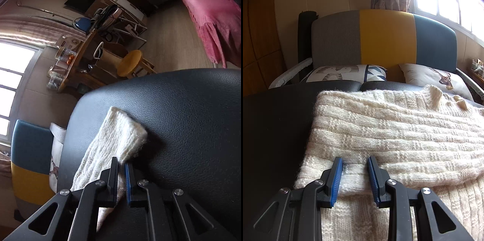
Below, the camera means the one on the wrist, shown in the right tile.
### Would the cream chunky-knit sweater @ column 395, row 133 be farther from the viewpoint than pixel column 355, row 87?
nope

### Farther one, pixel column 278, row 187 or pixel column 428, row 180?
pixel column 278, row 187

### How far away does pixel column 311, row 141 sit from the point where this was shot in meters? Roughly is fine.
0.12 m

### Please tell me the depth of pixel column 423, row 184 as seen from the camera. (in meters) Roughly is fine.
0.09 m

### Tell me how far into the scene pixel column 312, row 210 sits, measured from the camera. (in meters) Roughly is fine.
0.05 m

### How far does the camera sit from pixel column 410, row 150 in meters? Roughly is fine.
0.12 m

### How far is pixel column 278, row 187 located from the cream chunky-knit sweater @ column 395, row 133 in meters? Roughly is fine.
0.17 m

